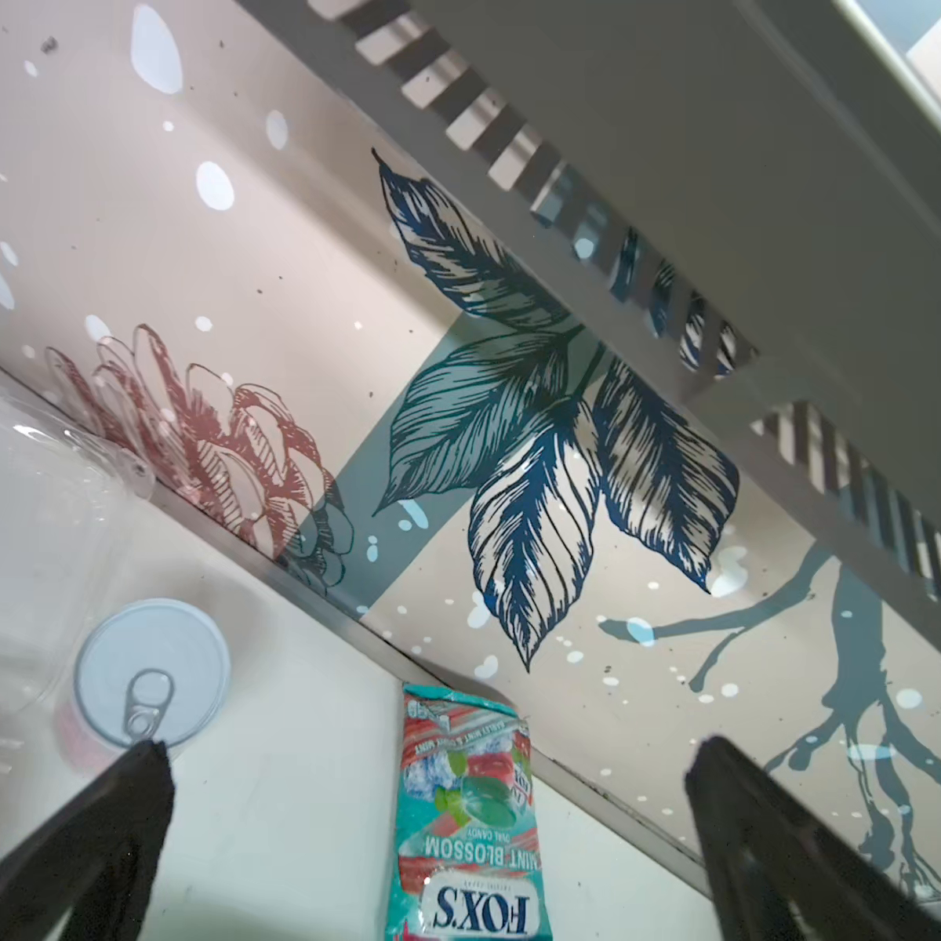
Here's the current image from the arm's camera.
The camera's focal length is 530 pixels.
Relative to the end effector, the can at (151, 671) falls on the left.
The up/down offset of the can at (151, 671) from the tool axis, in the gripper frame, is 12.4 centimetres down.
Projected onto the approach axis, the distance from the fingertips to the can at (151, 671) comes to 13.6 centimetres.
